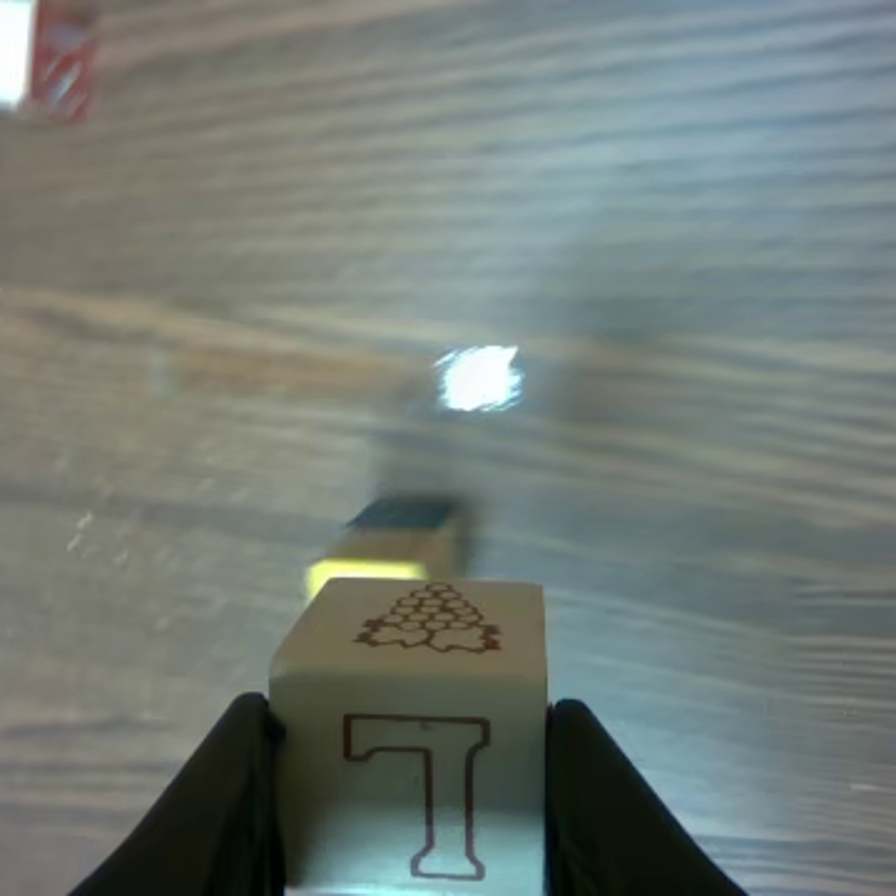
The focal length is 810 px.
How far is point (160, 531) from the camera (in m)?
0.30
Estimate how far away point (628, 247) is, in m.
0.25
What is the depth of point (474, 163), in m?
0.25
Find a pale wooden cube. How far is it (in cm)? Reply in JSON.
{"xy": [409, 660], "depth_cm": 8.7}
